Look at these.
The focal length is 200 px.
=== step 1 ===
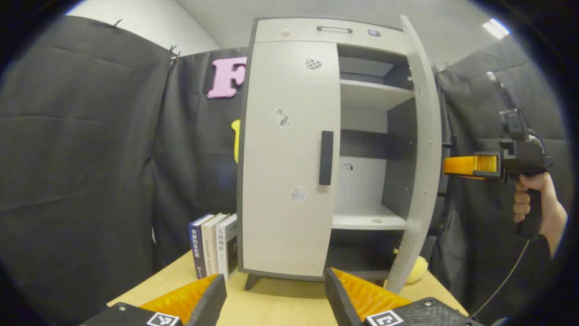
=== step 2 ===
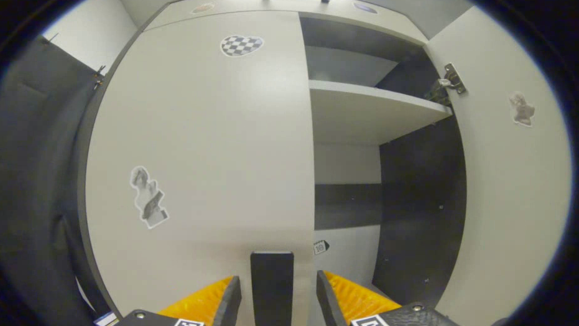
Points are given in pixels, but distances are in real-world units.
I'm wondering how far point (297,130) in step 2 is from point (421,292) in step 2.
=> It comes to 17.0 inches.
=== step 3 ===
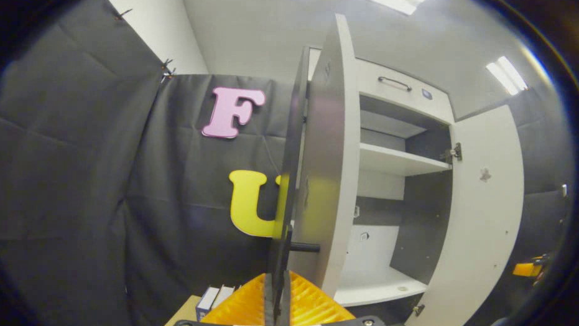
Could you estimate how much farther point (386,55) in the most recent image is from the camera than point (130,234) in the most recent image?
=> It's 7.9 inches farther away.
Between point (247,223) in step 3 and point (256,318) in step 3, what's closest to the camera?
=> Point (256,318) in step 3, it seems.
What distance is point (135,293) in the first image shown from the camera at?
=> Its depth is about 15.3 inches.
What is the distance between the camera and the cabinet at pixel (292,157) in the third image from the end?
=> 21.0 inches or so.
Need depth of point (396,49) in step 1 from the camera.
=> 19.3 inches from the camera.
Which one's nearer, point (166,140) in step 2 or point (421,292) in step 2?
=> Should be point (166,140) in step 2.
